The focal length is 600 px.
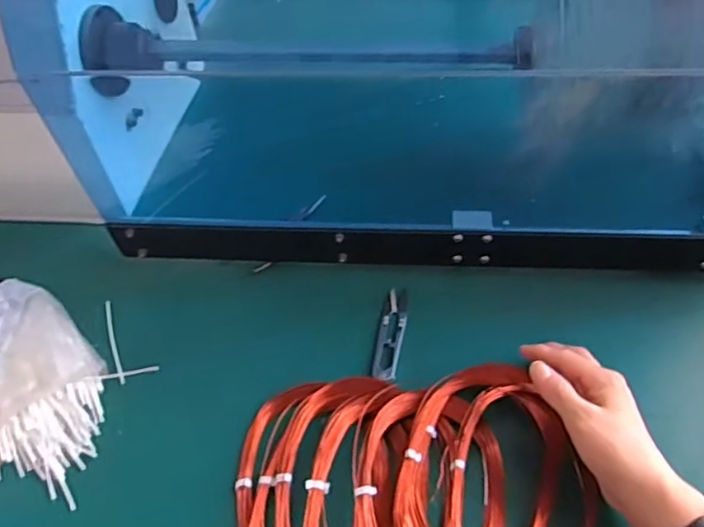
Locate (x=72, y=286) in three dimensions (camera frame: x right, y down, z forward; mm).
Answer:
(-274, 22, 613)

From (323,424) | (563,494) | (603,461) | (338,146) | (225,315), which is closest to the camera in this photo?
(603,461)

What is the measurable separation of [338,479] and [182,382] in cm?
17.8

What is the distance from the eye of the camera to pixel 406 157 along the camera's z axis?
80.0cm

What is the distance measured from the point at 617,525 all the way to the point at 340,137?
58.6 cm

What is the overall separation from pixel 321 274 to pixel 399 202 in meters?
0.25

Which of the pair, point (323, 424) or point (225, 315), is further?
point (225, 315)

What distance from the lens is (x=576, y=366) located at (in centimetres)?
43.8

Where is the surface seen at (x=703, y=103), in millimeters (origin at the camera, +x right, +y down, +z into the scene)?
(331, -151, 533)

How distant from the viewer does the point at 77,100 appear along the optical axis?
579mm

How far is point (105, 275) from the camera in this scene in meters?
0.63

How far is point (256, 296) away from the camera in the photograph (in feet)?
1.98

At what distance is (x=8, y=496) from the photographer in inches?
19.12

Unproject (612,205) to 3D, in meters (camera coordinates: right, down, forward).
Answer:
(0.278, -0.062, 0.616)

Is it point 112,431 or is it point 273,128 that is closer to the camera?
point 112,431

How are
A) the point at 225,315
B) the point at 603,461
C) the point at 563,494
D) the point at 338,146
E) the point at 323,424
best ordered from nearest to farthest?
the point at 603,461 < the point at 563,494 < the point at 323,424 < the point at 225,315 < the point at 338,146

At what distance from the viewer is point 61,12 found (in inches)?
21.81

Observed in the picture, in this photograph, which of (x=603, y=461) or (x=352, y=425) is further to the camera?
(x=352, y=425)

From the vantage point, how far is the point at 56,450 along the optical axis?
506mm

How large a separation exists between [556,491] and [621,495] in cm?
5.7

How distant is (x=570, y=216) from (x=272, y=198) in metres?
0.42

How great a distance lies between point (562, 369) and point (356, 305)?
20.7 cm

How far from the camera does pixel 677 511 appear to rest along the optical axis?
14.46 inches
